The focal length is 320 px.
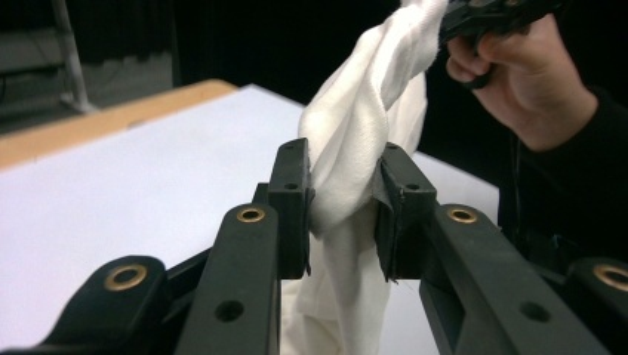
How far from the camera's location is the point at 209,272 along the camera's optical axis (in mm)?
58

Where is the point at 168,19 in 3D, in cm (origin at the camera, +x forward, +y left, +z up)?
(224.1, 102.5, 111.0)

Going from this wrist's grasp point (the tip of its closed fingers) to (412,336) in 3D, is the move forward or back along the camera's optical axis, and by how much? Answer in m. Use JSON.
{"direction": "forward", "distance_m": 0.171}

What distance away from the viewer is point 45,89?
1660 mm

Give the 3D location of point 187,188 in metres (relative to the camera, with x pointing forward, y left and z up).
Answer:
(0.374, 0.148, -0.013)

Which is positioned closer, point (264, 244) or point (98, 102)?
point (264, 244)

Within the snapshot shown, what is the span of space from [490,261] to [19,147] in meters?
0.527

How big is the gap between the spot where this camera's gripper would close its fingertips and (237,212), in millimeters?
41

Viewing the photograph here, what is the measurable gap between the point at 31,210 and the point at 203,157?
185 mm

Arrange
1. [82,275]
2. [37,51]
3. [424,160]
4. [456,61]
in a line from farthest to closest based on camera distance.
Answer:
[37,51], [424,160], [456,61], [82,275]

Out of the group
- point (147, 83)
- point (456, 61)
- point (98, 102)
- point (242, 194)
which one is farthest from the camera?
point (147, 83)

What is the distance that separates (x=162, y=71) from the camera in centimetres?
215.0

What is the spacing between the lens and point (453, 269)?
2.50 inches

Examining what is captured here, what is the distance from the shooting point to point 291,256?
0.083 meters

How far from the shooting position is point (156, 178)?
1.239 feet

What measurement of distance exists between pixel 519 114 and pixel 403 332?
22.8cm

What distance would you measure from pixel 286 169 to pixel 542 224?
0.972m

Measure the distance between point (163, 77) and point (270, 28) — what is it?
3.654 feet

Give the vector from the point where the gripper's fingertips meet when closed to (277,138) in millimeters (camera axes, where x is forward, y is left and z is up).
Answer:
(403, 62, 58)

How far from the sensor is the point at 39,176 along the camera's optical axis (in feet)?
1.119

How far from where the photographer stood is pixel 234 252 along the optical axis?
6.3 cm

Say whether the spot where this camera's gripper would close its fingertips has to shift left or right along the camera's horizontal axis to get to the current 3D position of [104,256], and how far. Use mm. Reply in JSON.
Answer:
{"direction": "left", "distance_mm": 189}

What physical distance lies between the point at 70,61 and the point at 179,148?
4.717ft

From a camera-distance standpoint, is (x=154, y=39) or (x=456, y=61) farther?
(x=154, y=39)

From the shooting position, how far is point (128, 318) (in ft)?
0.162

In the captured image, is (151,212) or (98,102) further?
(98,102)

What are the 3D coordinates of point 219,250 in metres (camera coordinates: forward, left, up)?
(0.064, 0.019, -0.014)
